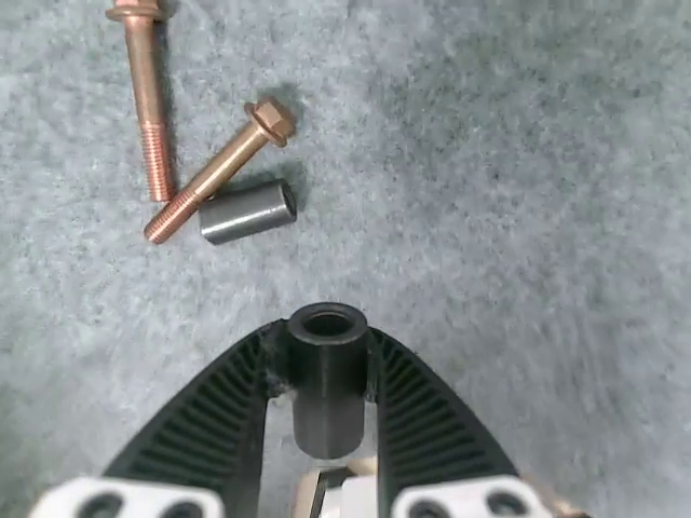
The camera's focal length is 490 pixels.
Query: how long the loose sleeve at 249,212 in real life
Measure in cm. Reply in plain English.
Result: It's 3.7 cm long.
Query: I'd like to know the width of the loose sleeve at 249,212. Measure in cm. Reply in plain English.
Result: 1.7 cm wide.
Query: Please compare the upright sleeve at 326,382 and the loose sleeve at 249,212 and say which is nearer to the camera. Reply in plain English.
Result: The upright sleeve, by the look of it.
